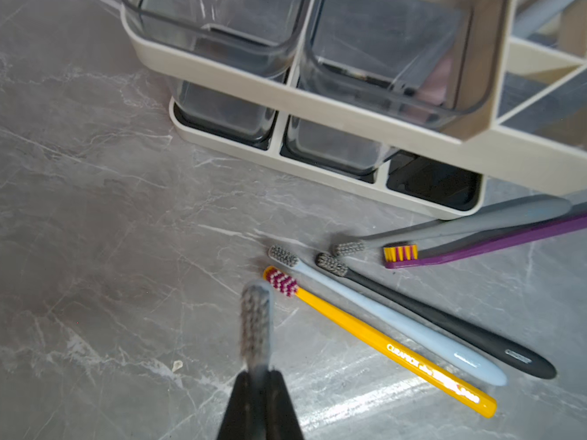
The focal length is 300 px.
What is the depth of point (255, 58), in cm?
12.3
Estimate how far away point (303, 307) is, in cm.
21.1
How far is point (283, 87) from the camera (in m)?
0.12
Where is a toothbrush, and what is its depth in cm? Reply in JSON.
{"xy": [460, 355], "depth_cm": 20.5}
